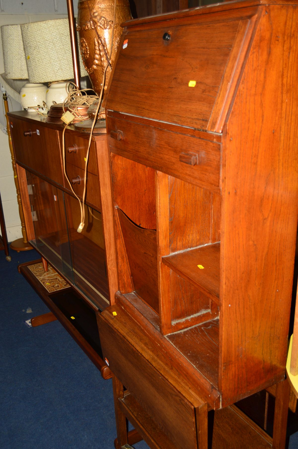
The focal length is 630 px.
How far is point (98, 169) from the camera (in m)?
2.794
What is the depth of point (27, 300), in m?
4.380
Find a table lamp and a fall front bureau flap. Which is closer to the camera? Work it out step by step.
Table lamp: pixel (50, 59), depth ≈ 327.7 cm
Fall front bureau flap: pixel (182, 69), depth ≈ 220.3 cm
Comparison: 220.3 < 327.7
Closer to the camera: fall front bureau flap
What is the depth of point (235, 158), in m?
2.088
